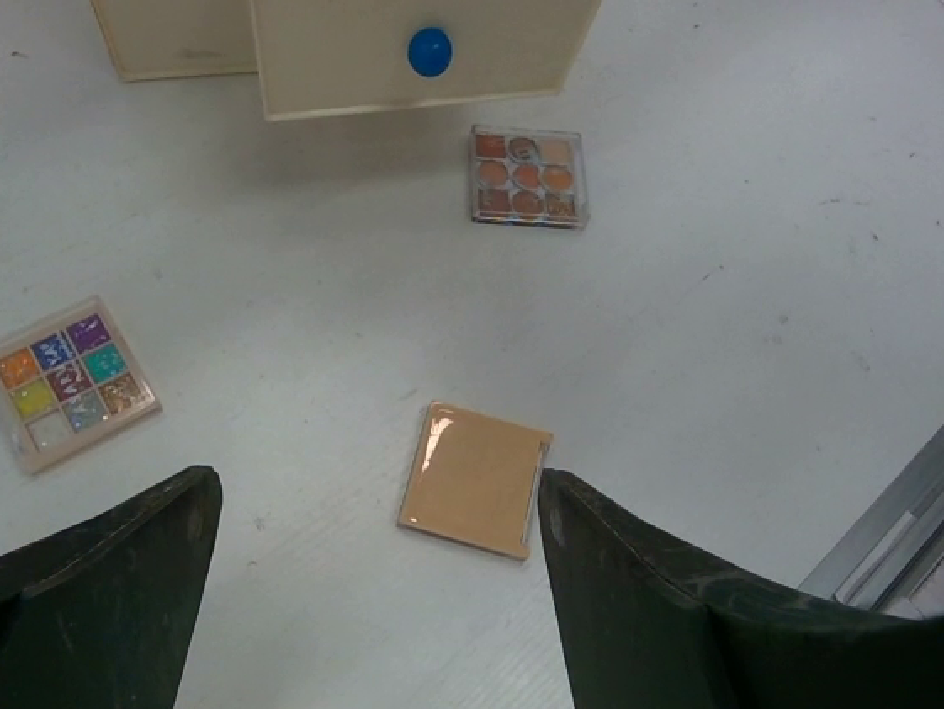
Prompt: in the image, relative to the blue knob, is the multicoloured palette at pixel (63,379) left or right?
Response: Left.

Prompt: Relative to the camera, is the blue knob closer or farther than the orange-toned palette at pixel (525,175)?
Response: Closer.

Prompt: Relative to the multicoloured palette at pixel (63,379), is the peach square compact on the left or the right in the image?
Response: Right.

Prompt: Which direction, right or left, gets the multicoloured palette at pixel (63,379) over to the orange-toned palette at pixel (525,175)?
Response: Right.

